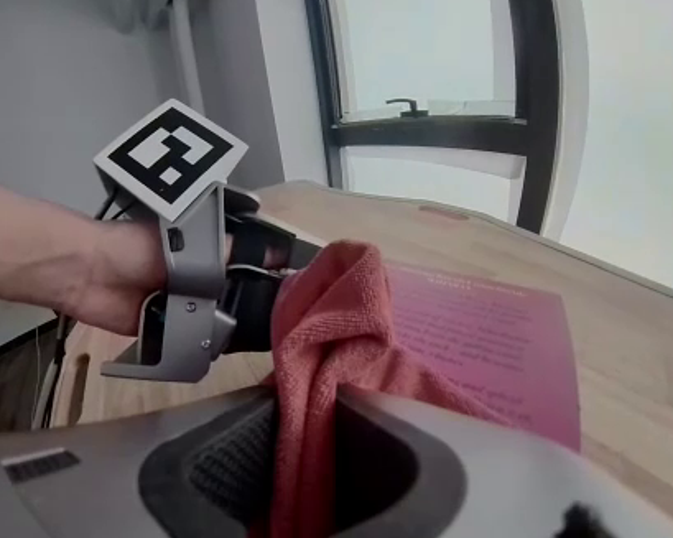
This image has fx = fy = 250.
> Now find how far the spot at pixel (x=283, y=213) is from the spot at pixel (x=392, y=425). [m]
0.611
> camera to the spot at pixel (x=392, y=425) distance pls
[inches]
2.6
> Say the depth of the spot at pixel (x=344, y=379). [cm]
9.2
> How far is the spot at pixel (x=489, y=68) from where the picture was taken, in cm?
59.2
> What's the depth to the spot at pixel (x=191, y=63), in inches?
41.2
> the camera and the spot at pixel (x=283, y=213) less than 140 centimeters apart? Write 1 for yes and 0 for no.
1
